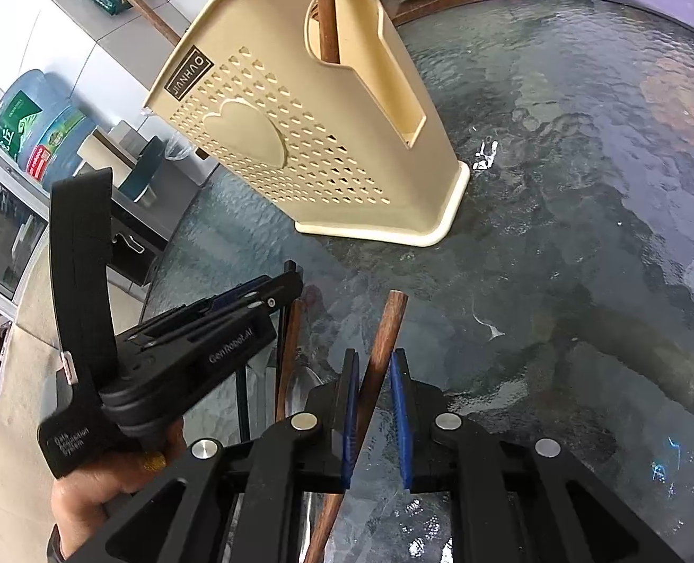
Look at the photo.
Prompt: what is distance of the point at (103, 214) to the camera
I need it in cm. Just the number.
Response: 9.6

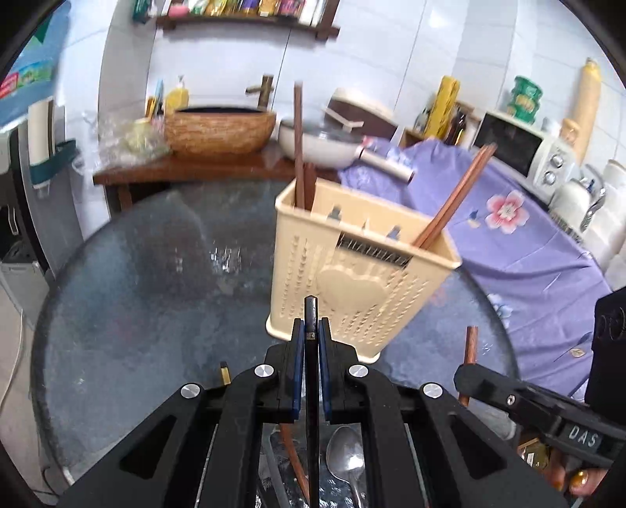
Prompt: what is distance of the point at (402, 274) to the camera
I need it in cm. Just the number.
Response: 16.9

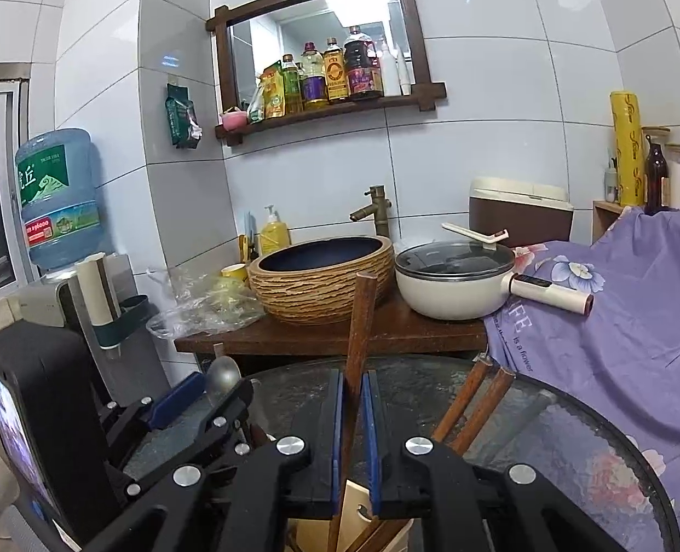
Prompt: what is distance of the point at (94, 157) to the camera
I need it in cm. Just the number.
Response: 79.9

